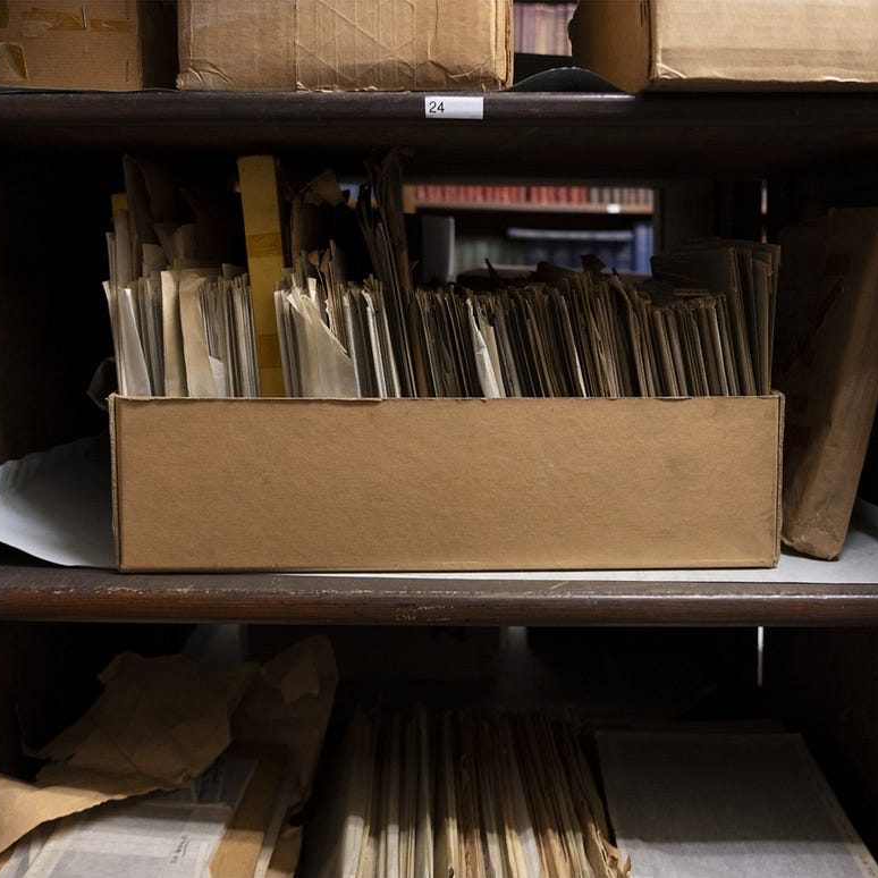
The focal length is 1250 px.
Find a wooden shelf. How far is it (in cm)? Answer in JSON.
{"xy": [467, 141], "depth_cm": 116.0}
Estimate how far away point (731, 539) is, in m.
1.114
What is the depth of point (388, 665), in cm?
159.9
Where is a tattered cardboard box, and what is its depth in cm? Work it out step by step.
Location: (445, 483)
Edge pixels: (115, 483), (779, 483)
Span in the image = 779 - 115 = 664 px
Physical span ≈ 58.1 cm
Depth = focal length · physical span / span in the image = 1250 · 58.1 / 664 = 109.4 cm
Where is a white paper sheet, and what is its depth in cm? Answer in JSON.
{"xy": [82, 528], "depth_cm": 119.0}
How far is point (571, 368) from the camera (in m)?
1.143
